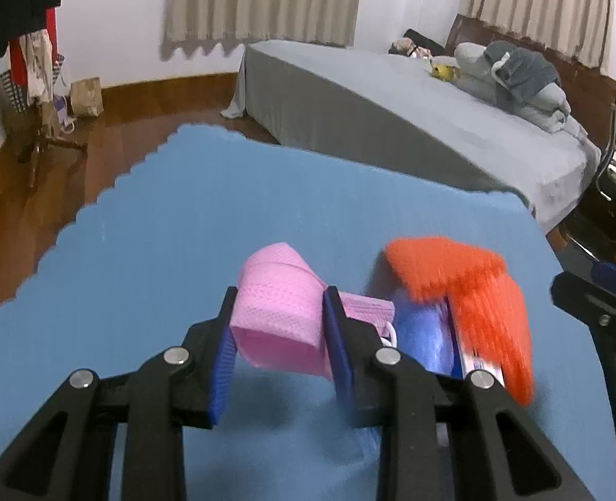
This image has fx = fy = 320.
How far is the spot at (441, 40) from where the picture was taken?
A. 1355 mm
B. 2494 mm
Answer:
B
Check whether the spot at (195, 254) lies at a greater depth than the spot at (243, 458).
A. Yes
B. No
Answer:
A
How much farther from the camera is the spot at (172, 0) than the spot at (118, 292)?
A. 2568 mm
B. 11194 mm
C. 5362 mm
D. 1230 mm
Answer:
D
